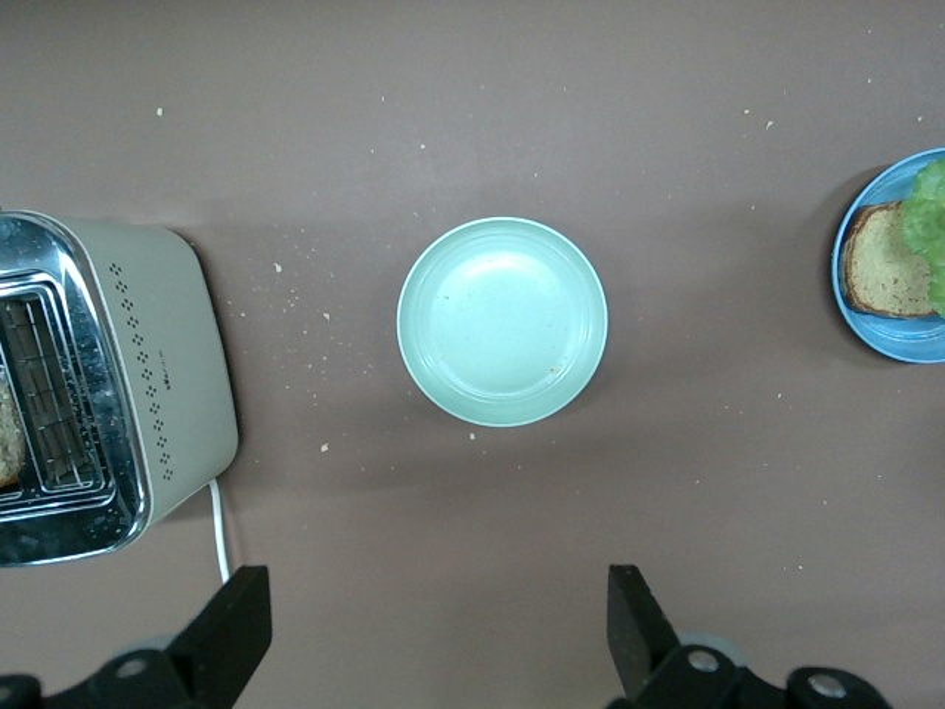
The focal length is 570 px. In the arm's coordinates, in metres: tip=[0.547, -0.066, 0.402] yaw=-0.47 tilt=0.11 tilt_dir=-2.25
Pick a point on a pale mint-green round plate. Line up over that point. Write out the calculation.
Pale mint-green round plate: at (504, 306)
Going straight down, the gripper lands at: (475, 345)
Gap right in the image ≈ 0.028 m
Gap up in the image ≈ 0.038 m
Image right, in the arm's axes = (cos(yaw), sin(yaw)) = (cos(-0.47), sin(-0.47)) = (0.892, -0.453)
Image up, in the arm's axes = (-sin(yaw), cos(yaw)) = (0.453, 0.892)
Move = gap right * image right + gap up * image up = 0.028 * (0.892, -0.453) + 0.038 * (0.453, 0.892) = (0.042, 0.021) m
New position = tip + move = (0.547, -0.066) + (0.042, 0.021) = (0.589, -0.045) m
Distance to move = sqrt(0.042^2 + 0.021^2) = 0.047 m
Already lined up (within 0.02 m)? 0.047 >= 0.02, so no
